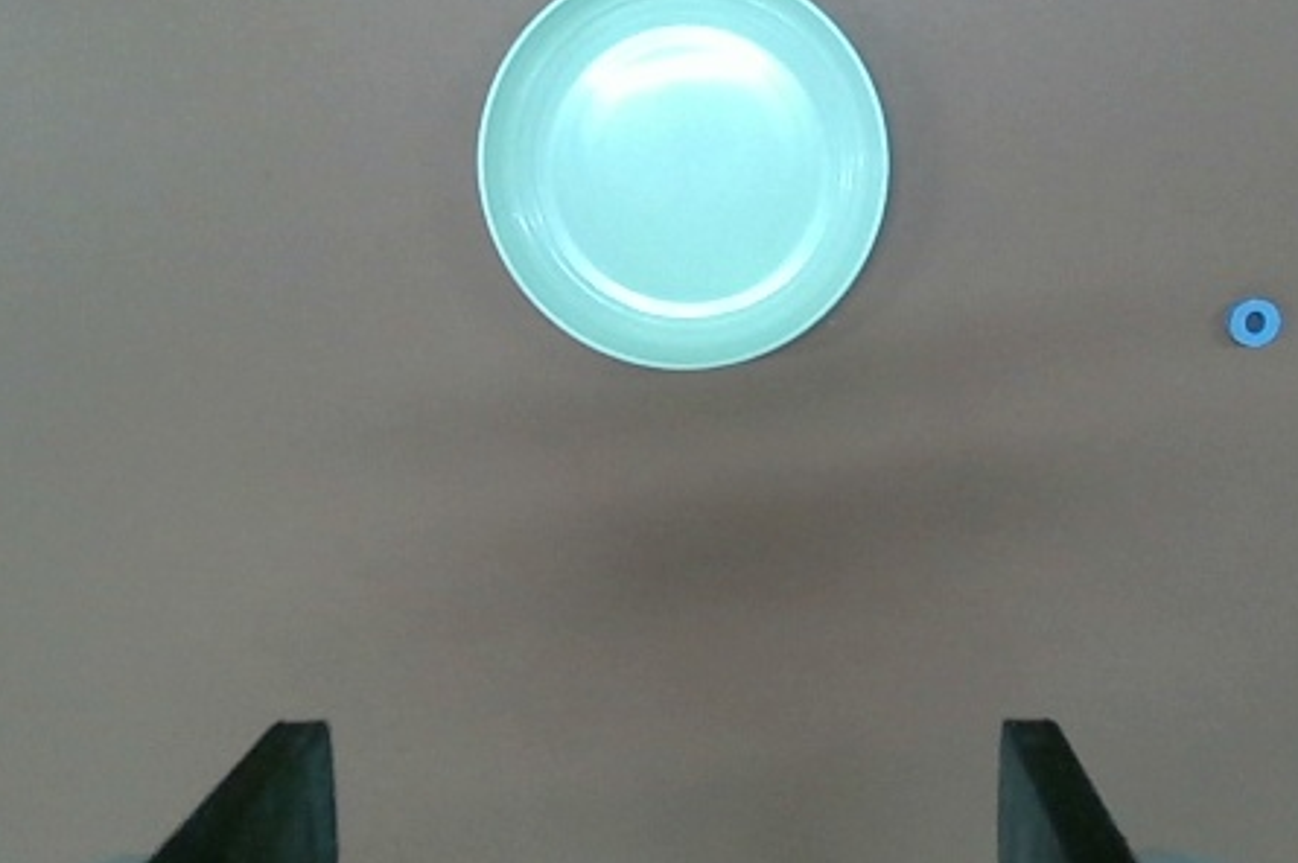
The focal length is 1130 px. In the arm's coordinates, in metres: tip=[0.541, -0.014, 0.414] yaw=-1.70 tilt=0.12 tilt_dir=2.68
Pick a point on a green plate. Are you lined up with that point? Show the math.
Green plate: pixel (681, 164)
Where the gripper would land: (753, 275)
Gap right in the picture: about -0.034 m
Gap up in the picture: about 0.055 m
Picture right, in the arm's axes = (cos(yaw), sin(yaw)) = (cos(-1.70), sin(-1.70)) = (-0.129, -0.992)
Picture up, in the arm's axes = (-sin(yaw), cos(yaw)) = (0.992, -0.129)
Move = gap right * picture right + gap up * picture up = -0.034 * (-0.129, -0.992) + 0.055 * (0.992, -0.129) = (0.059, 0.027) m
Goal = tip + move = (0.541, -0.014) + (0.059, 0.027) = (0.600, 0.013) m
Distance to move = sqrt(0.059^2 + 0.027^2) = 0.065 m
Lined up (within 0.02 m)? 0.065 >= 0.02, so no
